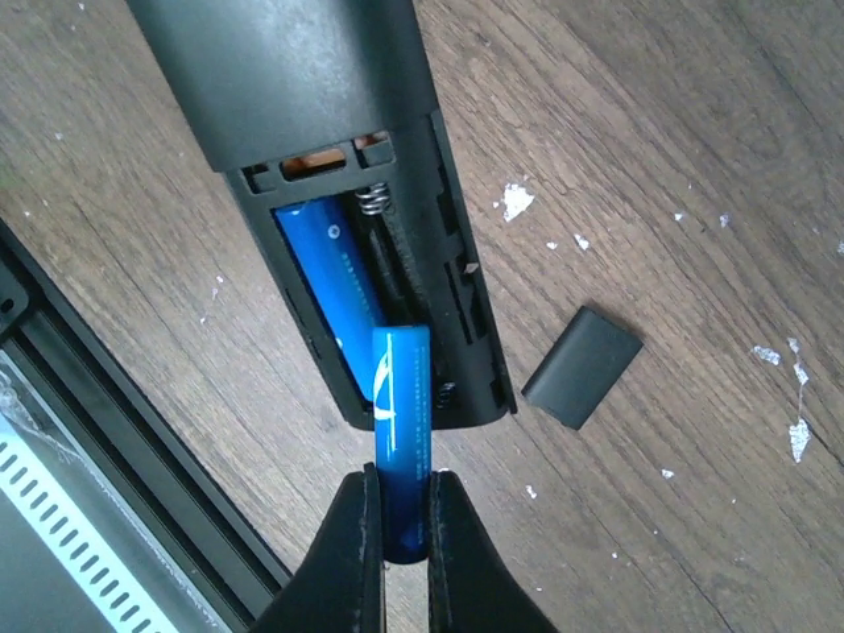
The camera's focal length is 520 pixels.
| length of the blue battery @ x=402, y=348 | 0.042 meters |
